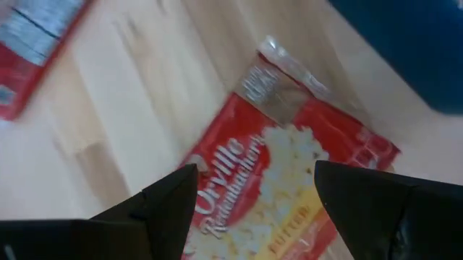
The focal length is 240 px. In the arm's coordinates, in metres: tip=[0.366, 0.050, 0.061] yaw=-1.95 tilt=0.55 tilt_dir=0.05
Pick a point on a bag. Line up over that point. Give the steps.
Bag: at (278, 170)
Going straight down, the gripper lands at: (261, 171)
Error right in the image ≈ 0.009 m
Error up in the image ≈ 0.001 m
Image right, in the arm's axes = (cos(yaw), sin(yaw)) = (cos(-1.95), sin(-1.95)) = (-0.370, -0.929)
Image up, in the arm's axes = (-sin(yaw), cos(yaw)) = (0.929, -0.370)
Move = error right × image right + error up × image up = 0.009 × (-0.370, -0.929) + 0.001 × (0.929, -0.370) = (-0.002, -0.009) m
Target = tip + move = (0.366, 0.050) + (-0.002, -0.009) = (0.364, 0.041) m
Distance to move = √((-0.002)² + (-0.009)²) = 0.009 m
Lined up before the move (within 0.02 m)? 0.009 < 0.02, so yes
